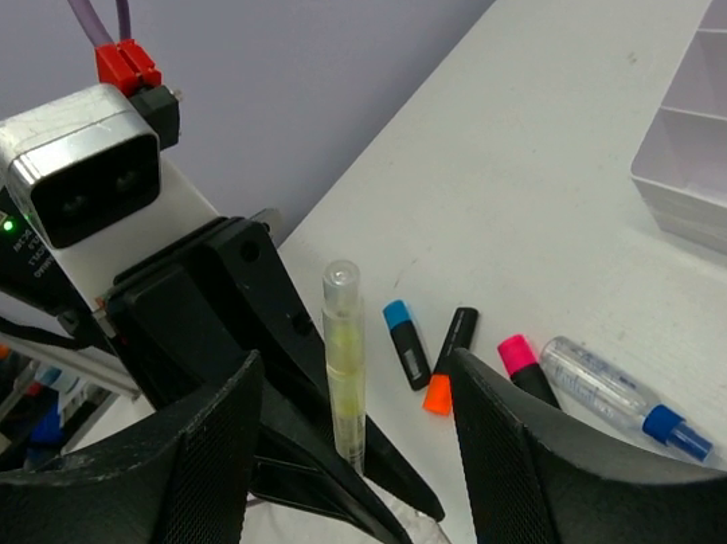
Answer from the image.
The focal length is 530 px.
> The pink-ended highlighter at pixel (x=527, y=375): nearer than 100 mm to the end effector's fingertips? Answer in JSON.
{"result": false}
